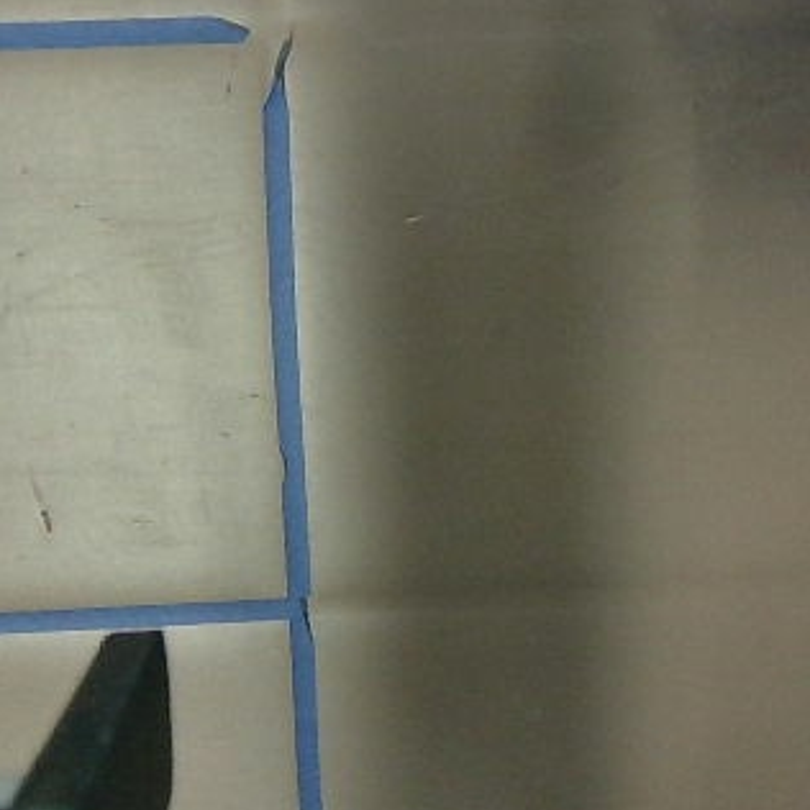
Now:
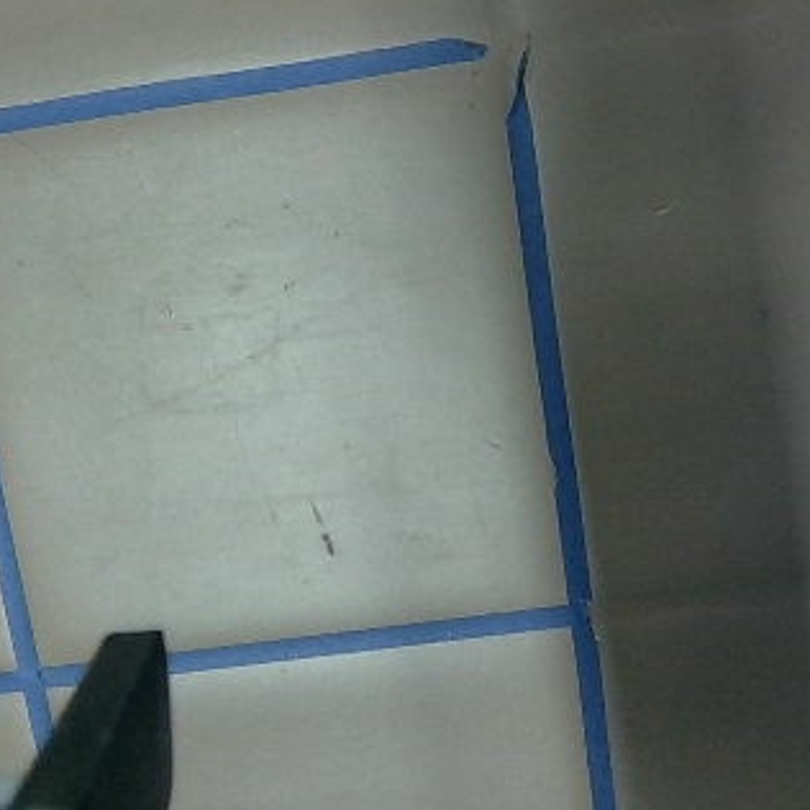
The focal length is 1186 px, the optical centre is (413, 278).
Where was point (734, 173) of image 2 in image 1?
[488, 188]
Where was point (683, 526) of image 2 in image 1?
[406, 531]
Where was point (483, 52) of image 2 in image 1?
[244, 35]
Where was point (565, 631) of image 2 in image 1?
[281, 624]
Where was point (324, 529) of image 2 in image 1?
[43, 505]
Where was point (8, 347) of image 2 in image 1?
out of view
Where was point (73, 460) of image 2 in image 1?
out of view
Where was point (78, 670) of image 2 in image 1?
out of view
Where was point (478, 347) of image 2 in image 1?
[216, 335]
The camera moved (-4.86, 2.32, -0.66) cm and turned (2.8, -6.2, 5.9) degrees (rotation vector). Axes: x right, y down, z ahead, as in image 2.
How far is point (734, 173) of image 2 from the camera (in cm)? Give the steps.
Match in image 1: (488, 188)
Lens distortion: small
With the camera's turn undone = (488, 188) rotated by (-2.8, 6.2, -5.9) degrees = (611, 231)
Parallax in x = 611 - 734 = -123 px
Pixels from centre = 611 - 413 = 198 px
Depth = (focal length * move right - pixels from centre * move ahead) / parallax = (1186 * (-4.86) - 198 * (-0.66)) / (-123) = (-5763.96 - (-130.68)) / (-123) = -5633.28 / (-123) = 45.8 cm
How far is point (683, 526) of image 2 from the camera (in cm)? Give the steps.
Match in image 1: (406, 531)
Lens distortion: small
With the camera's turn undone = (406, 531) rotated by (-2.8, 6.2, -5.9) degrees = (565, 587)
Parallax in x = 565 - 683 = -118 px
Pixels from centre = 565 - 413 = 152 px
Depth = (focal length * move right - pixels from centre * move ahead) / parallax = (1186 * (-4.86) - 152 * (-0.66)) / (-118) = (-5763.96 - (-100.32)) / (-118) = -5663.64 / (-118) = 48.0 cm
